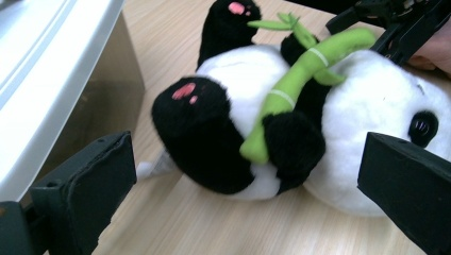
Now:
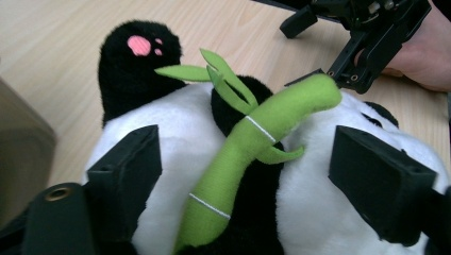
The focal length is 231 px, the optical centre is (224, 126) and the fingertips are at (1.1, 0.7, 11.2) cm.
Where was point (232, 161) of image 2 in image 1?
[298, 74]
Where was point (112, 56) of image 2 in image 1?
[218, 13]
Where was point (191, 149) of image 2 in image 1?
[269, 71]
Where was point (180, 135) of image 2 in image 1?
[260, 63]
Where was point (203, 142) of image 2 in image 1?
[277, 68]
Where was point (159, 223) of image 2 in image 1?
[246, 111]
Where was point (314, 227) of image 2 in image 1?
[348, 127]
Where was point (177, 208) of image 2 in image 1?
[258, 102]
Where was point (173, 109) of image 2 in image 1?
[255, 51]
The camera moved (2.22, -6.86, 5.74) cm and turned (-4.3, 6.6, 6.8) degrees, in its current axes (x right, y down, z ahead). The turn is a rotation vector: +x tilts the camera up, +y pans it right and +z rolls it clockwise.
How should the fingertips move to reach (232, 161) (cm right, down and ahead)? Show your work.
Match in image 1: (298, 74)
Lens distortion: small
Without the rotation = (298, 74) rotated by (4.3, -6.6, -6.8) degrees = (263, 50)
Shift in y = 50 - 161 = -111 px
Pixels from centre = 50 - 126 = -76 px
Depth = (focal length * move down - pixels from centre * move ahead) / shift = (231 * (-6.86) - (-76) * 5.74) / (-111) = (-1584.66 - (-436.24)) / (-111) = -1148.42 / (-111) = 10.3 cm
Right of the camera = (x - centre x) * depth / focal length = (232 - 224) * 10.3 / 231 = 0.4 cm
Down from the camera = (y - centre y) * depth / focal length = (161 - 126) * 10.3 / 231 = 1.6 cm
Offset = (right, down, depth) - fingertips = (0.4, 1.6, 10.3) - (1.1, 0.7, 11.2) = (-0.7, 0.9, -0.9) cm
If I closed now, would that point be between the fingertips? yes
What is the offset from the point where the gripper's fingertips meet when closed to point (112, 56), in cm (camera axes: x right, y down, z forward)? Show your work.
Match in image 1: (218, 13)
Lens distortion: small
Without the rotation = (218, 13) rotated by (4.3, -6.6, -6.8) degrees = (175, -8)
Shift in y = -8 - 56 = -64 px
Pixels from centre = -8 - 126 = -134 px
Depth = (focal length * move down - pixels from centre * move ahead) / shift = (231 * (-6.86) - (-134) * 5.74) / (-64) = (-1584.66 - (-769.16)) / (-64) = -815.5 / (-64) = 12.7 cm
Right of the camera = (x - centre x) * depth / focal length = (112 - 224) * 12.7 / 231 = -6.2 cm
Down from the camera = (y - centre y) * depth / focal length = (56 - 126) * 12.7 / 231 = -3.8 cm
Offset = (right, down, depth) - fingertips = (-6.2, -3.8, 12.7) - (1.1, 0.7, 11.2) = (-7.3, -4.5, 1.5) cm
If I closed now, would that point be between the fingertips? no
